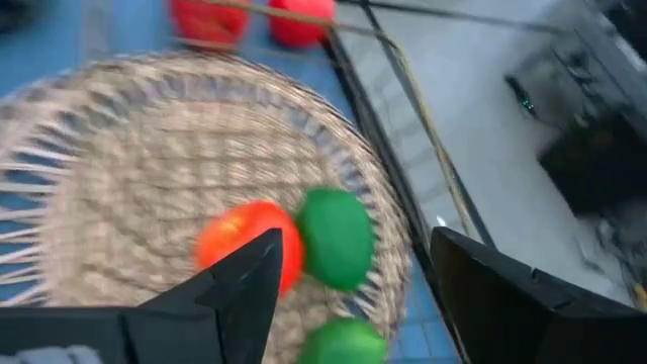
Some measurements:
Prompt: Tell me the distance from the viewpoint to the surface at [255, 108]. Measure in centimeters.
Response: 34.3

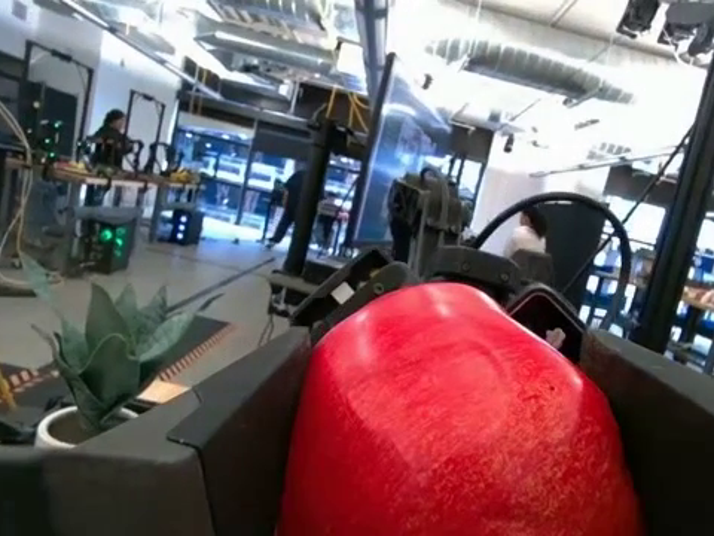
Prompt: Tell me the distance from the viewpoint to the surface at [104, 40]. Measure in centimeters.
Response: 451.0

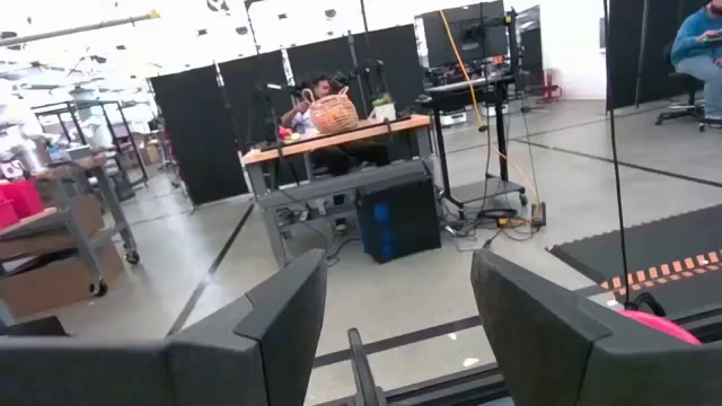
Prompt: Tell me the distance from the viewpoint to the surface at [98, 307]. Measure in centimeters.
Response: 245.3

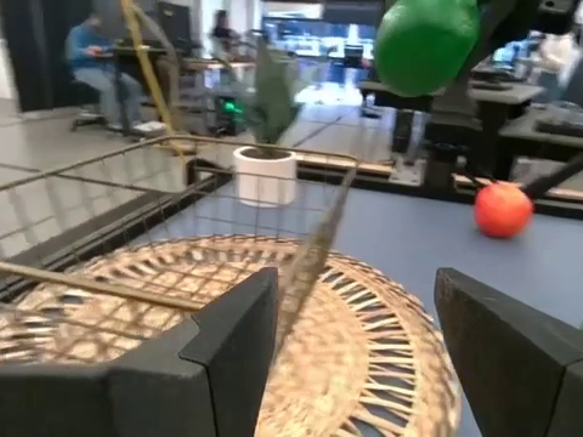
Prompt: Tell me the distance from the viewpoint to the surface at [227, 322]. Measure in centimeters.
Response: 7.5

